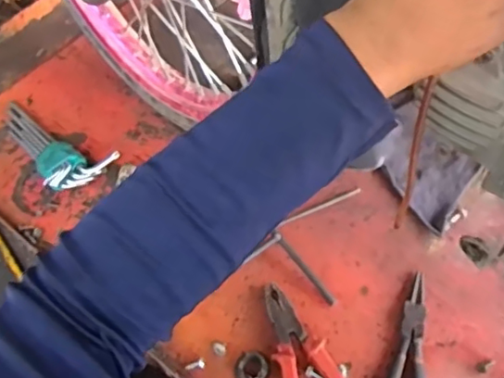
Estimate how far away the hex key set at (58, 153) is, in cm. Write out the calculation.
Endpoints: (7, 107), (118, 159)
Physical size ≈ 16.2 cm
Size in the image = √((118 - 7)² + (159 - 107)²) = 123 px
Focal length ≈ 580 px
Distance = focal length · physical size / size in the image = 580 · 16.2 / 123 = 76.4 cm
